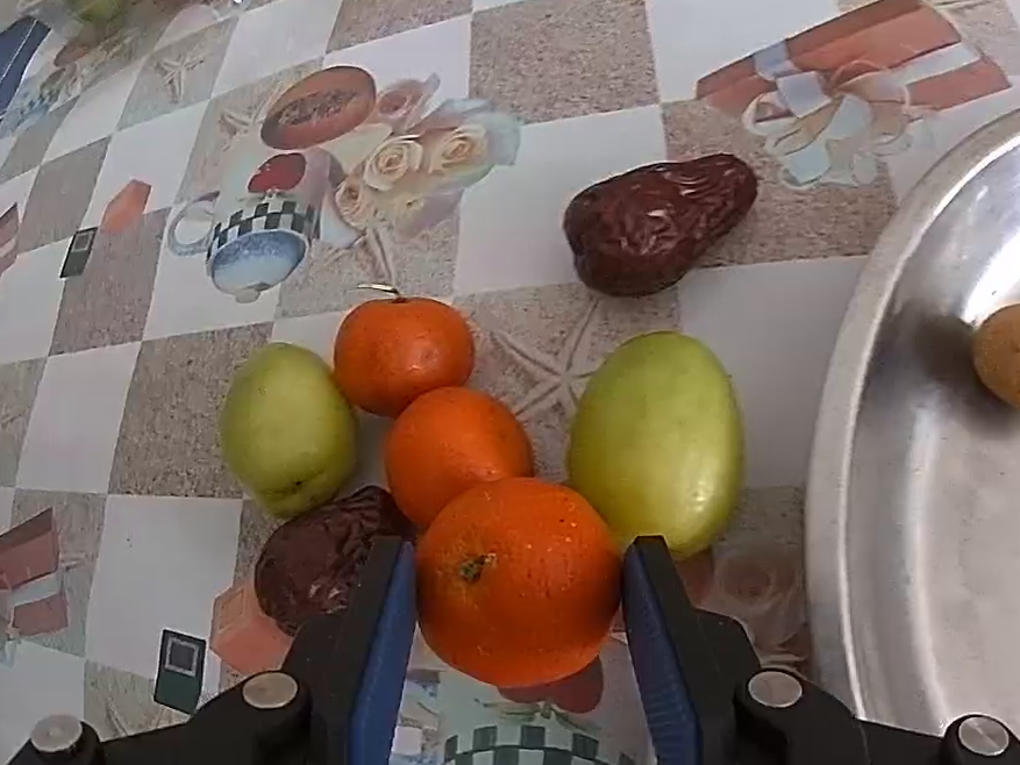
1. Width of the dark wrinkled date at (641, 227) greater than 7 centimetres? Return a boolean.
False
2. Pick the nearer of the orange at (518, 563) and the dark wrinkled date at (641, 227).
The orange is closer to the camera.
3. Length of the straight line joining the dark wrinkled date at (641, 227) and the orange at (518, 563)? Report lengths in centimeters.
About 9.2 centimetres, straight-line.
